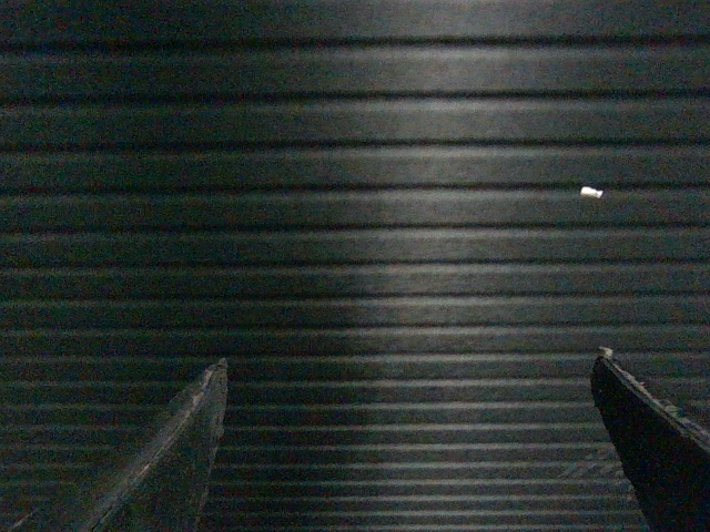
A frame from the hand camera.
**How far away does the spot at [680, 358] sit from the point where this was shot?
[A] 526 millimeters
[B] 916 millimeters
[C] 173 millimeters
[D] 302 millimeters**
[D]

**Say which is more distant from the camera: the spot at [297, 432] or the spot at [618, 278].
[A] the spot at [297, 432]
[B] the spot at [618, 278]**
[A]

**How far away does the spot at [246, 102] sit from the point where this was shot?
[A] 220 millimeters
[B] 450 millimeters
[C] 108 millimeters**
[A]

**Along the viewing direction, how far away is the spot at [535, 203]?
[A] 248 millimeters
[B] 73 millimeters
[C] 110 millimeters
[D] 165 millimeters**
[A]

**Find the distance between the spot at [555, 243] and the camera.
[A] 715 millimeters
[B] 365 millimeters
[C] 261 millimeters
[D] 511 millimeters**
[C]

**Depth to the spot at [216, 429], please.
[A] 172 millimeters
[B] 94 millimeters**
[B]

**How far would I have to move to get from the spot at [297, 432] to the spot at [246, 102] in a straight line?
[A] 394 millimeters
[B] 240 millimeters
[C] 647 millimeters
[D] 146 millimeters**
[B]

